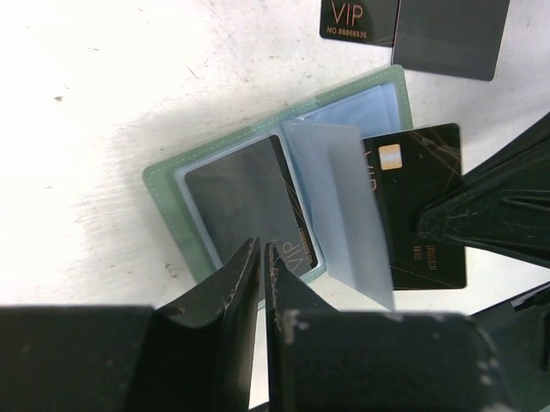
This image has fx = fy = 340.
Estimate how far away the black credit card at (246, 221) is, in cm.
19.3
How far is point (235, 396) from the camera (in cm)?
8.5
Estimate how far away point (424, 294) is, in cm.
25.9
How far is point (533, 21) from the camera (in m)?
0.226
